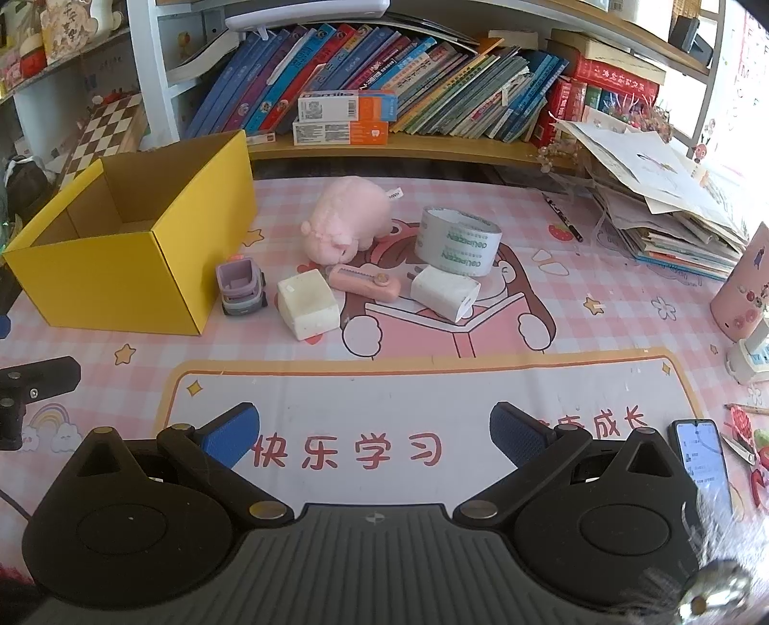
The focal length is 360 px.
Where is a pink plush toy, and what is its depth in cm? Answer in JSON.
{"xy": [351, 213], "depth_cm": 32.9}
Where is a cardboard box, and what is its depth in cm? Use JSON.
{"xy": [126, 250], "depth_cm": 22.4}
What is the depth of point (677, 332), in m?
0.313
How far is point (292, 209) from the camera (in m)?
0.442
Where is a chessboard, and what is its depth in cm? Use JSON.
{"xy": [116, 127], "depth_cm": 41.5}
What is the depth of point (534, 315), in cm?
32.8
